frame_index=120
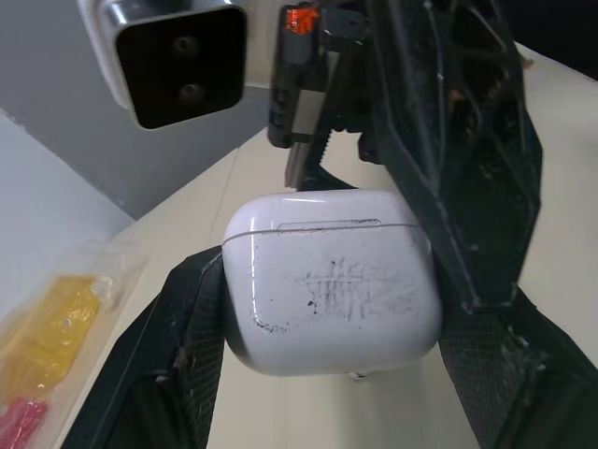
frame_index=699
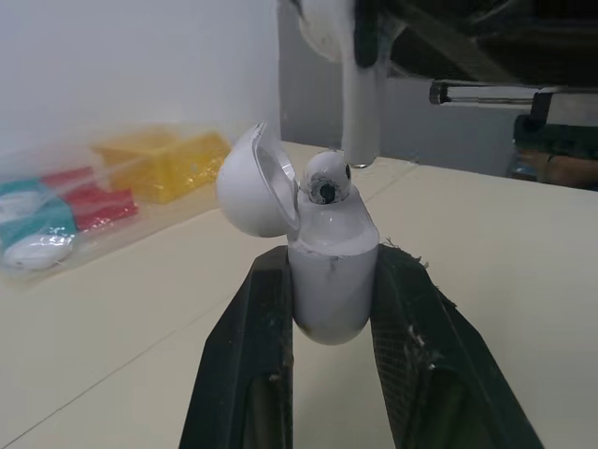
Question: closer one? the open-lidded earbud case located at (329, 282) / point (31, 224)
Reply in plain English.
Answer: Of the open-lidded earbud case located at (329, 282) and point (31, 224), the one in front from the camera's view is the open-lidded earbud case located at (329, 282).

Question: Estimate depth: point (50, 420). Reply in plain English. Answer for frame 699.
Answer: The distance between the lens and point (50, 420) is 19.8 centimeters.

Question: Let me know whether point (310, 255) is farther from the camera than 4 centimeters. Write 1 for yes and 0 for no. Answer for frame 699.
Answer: 1

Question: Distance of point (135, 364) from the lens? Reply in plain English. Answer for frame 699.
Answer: The photo places point (135, 364) at a depth of 23.4 centimeters.

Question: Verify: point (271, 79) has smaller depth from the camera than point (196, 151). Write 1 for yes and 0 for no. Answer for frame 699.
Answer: 0

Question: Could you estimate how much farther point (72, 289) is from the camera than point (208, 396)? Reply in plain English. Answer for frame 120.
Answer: From the viewpoint, point (72, 289) is farther than point (208, 396) by approximately 43.1 centimeters.

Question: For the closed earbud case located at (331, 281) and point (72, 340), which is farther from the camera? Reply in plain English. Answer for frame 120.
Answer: Of the two, the closed earbud case located at (331, 281) and point (72, 340), the farther is point (72, 340).

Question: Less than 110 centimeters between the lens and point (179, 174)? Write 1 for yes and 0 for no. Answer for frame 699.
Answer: 1

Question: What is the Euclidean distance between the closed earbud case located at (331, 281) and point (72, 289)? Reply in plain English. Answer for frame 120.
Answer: Between the closed earbud case located at (331, 281) and point (72, 289), the distance is 54.0 centimeters.

